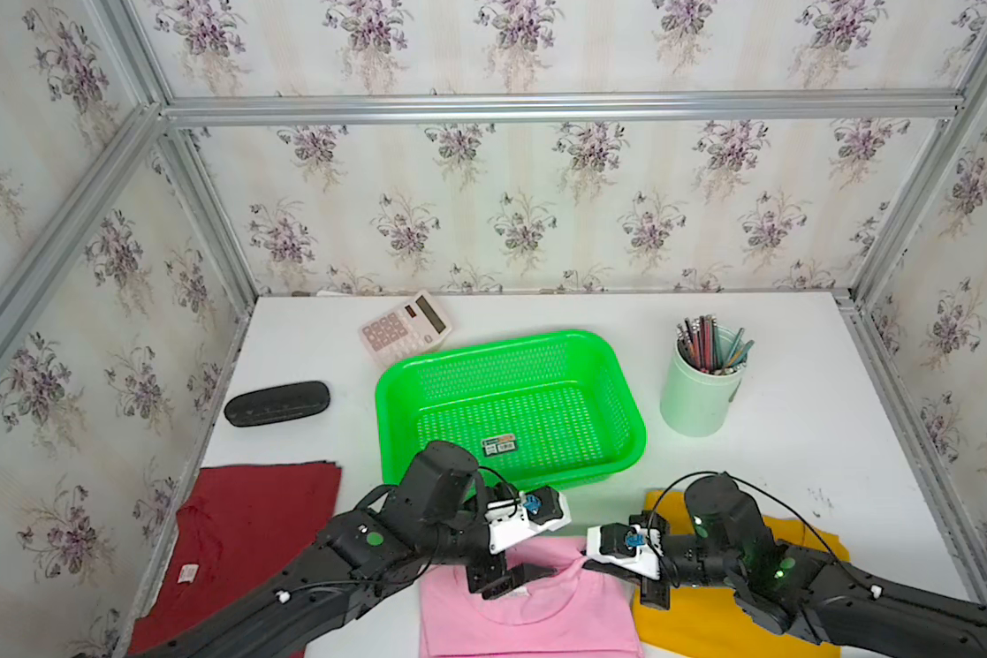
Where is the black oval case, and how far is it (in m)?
(281, 401), 1.037 m
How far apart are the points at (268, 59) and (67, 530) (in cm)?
68.8
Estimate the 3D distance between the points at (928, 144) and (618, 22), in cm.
53.9
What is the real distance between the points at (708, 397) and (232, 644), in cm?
71.8
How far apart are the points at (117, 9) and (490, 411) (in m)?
0.749
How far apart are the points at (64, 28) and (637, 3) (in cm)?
72.8
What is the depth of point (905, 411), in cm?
111.3
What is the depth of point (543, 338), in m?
1.036
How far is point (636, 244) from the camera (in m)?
1.196
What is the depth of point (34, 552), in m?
0.749
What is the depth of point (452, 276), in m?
1.245
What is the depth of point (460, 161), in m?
1.077
